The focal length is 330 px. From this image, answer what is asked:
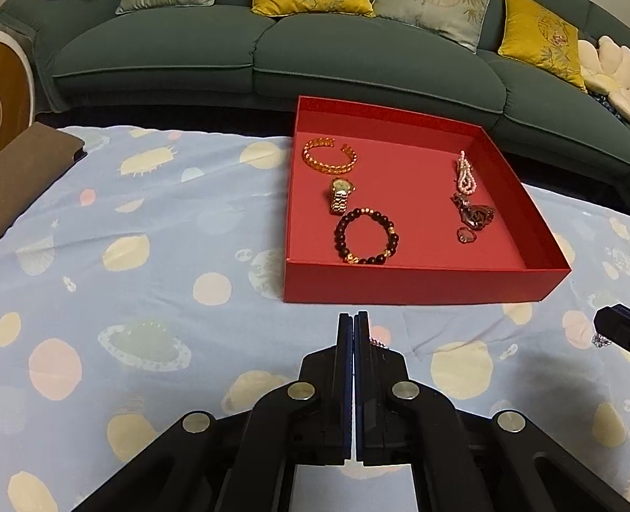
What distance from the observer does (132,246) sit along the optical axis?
259 millimetres

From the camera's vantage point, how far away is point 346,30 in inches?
31.62

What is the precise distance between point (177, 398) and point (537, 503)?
0.20 meters

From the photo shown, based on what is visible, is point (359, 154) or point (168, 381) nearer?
point (168, 381)

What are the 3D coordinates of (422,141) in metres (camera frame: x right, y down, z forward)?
(0.136, -0.147, 0.398)

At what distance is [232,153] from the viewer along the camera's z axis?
34.7 centimetres

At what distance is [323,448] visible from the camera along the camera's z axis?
0.07 meters

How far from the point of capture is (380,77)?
754 mm

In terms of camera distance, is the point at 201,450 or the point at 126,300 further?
the point at 126,300

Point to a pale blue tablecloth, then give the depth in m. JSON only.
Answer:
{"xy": [110, 268], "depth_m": 0.243}

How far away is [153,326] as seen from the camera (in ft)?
0.72

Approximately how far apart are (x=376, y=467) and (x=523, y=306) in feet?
0.64

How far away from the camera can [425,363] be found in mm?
218

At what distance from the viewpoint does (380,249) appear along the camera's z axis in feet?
0.95

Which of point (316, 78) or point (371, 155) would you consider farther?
point (316, 78)

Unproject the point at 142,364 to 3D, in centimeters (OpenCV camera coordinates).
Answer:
(-11.9, 7.4, 20.0)

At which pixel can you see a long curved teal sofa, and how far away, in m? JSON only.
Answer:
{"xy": [354, 56], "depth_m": 0.745}

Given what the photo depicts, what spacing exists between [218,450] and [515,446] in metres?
0.07

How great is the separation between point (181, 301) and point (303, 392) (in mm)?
184
